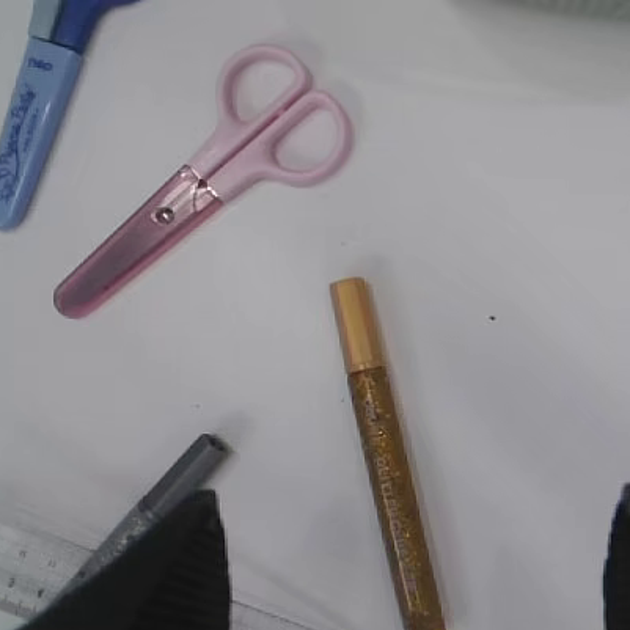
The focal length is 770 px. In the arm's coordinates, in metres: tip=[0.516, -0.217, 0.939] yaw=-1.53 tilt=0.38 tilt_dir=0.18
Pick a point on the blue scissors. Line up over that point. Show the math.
Blue scissors: pixel (62, 27)
Where the gripper would land: (428, 399)
Offset right in the image ≈ -0.129 m
Offset up in the image ≈ 0.131 m
Image right, in the arm's axes = (cos(yaw), sin(yaw)) = (cos(-1.53), sin(-1.53)) = (0.041, -0.999)
Image up, in the arm's axes = (-sin(yaw), cos(yaw)) = (0.999, 0.041)
Move = offset right · image right + offset up · image up = -0.129 · (0.041, -0.999) + 0.131 · (0.999, 0.041) = (0.126, 0.134) m
Target = tip + move = (0.516, -0.217) + (0.126, 0.134) = (0.642, -0.083) m
Distance to move = √(0.126² + 0.134²) = 0.184 m
Lined up already (within 0.02 m)? 0.184 ≥ 0.02, so no
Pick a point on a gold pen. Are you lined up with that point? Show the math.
Gold pen: pixel (379, 428)
Where the gripper would land: (428, 399)
Offset right in the image ≈ -0.016 m
Offset up in the image ≈ -0.008 m
Image right, in the arm's axes = (cos(yaw), sin(yaw)) = (cos(-1.53), sin(-1.53)) = (0.041, -0.999)
Image up, in the arm's axes = (-sin(yaw), cos(yaw)) = (0.999, 0.041)
Move = offset right · image right + offset up · image up = -0.016 · (0.041, -0.999) + (-0.008) · (0.999, 0.041) = (-0.009, 0.016) m
Target = tip + move = (0.516, -0.217) + (-0.009, 0.016) = (0.507, -0.201) m
Distance to move = √((-0.009)² + 0.016²) = 0.018 m
Lined up (within 0.02 m)? 0.018 < 0.02, so yes
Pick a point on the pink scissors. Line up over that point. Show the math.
Pink scissors: pixel (236, 157)
Where the gripper would land: (428, 399)
Offset right in the image ≈ -0.068 m
Offset up in the image ≈ 0.086 m
Image right, in the arm's axes = (cos(yaw), sin(yaw)) = (cos(-1.53), sin(-1.53)) = (0.041, -0.999)
Image up, in the arm's axes = (-sin(yaw), cos(yaw)) = (0.999, 0.041)
Move = offset right · image right + offset up · image up = -0.068 · (0.041, -0.999) + 0.086 · (0.999, 0.041) = (0.083, 0.071) m
Target = tip + move = (0.516, -0.217) + (0.083, 0.071) = (0.599, -0.146) m
Distance to move = √(0.083² + 0.071²) = 0.109 m
Lined up already (within 0.02 m)? 0.109 ≥ 0.02, so no
